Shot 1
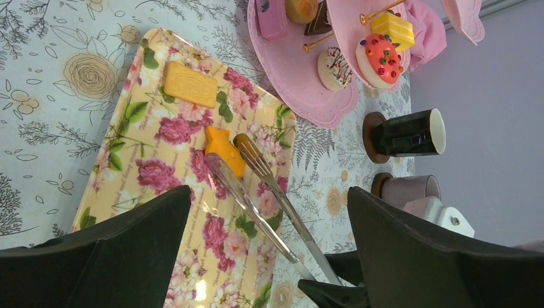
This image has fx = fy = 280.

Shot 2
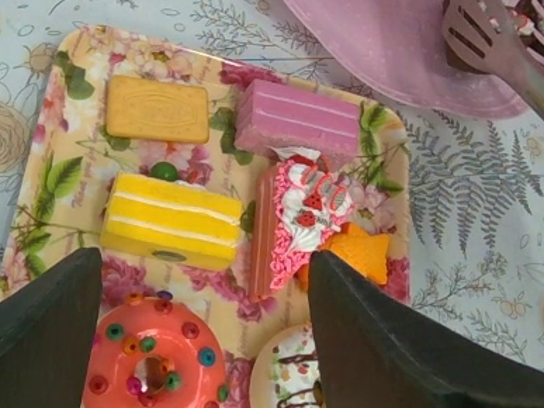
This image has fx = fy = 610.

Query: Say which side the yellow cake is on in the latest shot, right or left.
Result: left
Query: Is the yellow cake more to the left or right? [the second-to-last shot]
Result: right
